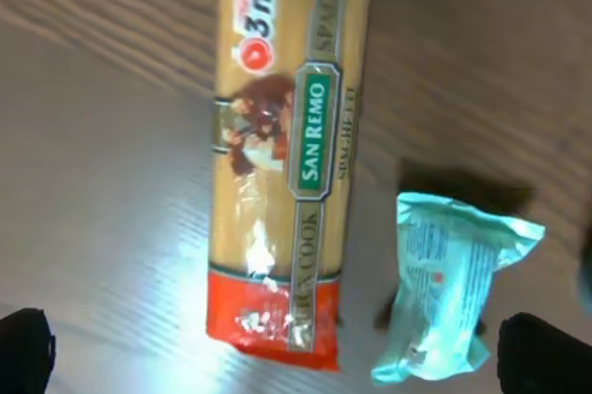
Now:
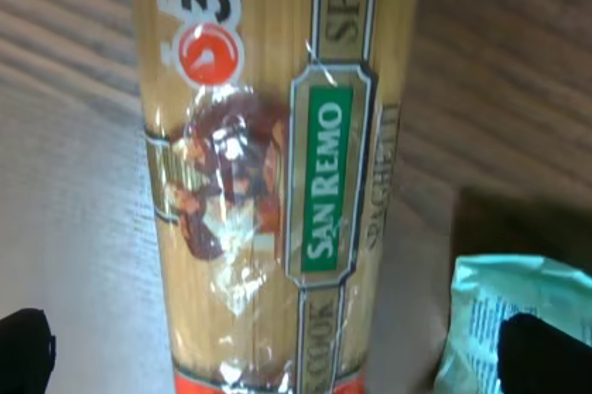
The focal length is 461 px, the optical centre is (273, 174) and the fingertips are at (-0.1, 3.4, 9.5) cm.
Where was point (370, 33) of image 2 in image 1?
[338, 47]
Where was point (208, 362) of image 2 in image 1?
[234, 255]
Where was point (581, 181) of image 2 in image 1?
[477, 158]
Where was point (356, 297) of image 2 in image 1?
[331, 214]
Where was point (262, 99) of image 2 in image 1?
[281, 79]
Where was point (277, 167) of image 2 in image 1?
[287, 118]
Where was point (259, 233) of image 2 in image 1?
[274, 159]
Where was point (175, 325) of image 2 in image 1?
[216, 229]
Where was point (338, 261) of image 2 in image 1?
[320, 184]
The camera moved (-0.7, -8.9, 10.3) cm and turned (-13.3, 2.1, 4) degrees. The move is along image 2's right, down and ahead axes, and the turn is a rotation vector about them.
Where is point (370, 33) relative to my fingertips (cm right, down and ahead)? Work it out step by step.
Same point in image 1: (338, 47)
Lens distortion: small
Without the rotation = (338, 47) rotated by (13.3, -2.1, -4) degrees = (313, -82)
Shift in y = -82 - 33 = -115 px
Pixels from centre = -82 - 174 = -256 px
Depth = (focal length * move down - pixels from centre * move ahead) / shift = (461 * (-8.9) - (-256) * 10.3) / (-115) = (-4102.9 - (-2636.8)) / (-115) = -1466.1 / (-115) = 12.7 cm
Right of the camera = (x - centre x) * depth / focal length = (370 - 273) * 12.7 / 461 = 2.7 cm
Down from the camera = (y - centre y) * depth / focal length = (33 - 174) * 12.7 / 461 = -3.9 cm
From the fingertips = (right, down, depth) - fingertips = (2.7, -3.9, 12.7) - (-0.1, 3.4, 9.5) = (2.8, -7.3, 3.2) cm
Would the fingertips close on that exact spot? no
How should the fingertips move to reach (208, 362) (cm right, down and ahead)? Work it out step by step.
Same point in image 1: (234, 255)
Lens distortion: small
Without the rotation = (234, 255) rotated by (13.3, -2.1, -4) degrees = (220, 150)
Shift in y = 150 - 362 = -212 px
Pixels from centre = 150 - 174 = -24 px
Depth = (focal length * move down - pixels from centre * move ahead) / shift = (461 * (-8.9) - (-24) * 10.3) / (-212) = (-4102.9 - (-247.2)) / (-212) = -3855.7 / (-212) = 18.2 cm
Right of the camera = (x - centre x) * depth / focal length = (208 - 273) * 18.2 / 461 = -2.6 cm
Down from the camera = (y - centre y) * depth / focal length = (362 - 174) * 18.2 / 461 = 7.4 cm
From the fingertips = (right, down, depth) - fingertips = (-2.6, 7.4, 18.2) - (-0.1, 3.4, 9.5) = (-2.5, 4.0, 8.7) cm
Would the fingertips close on that exact spot? no
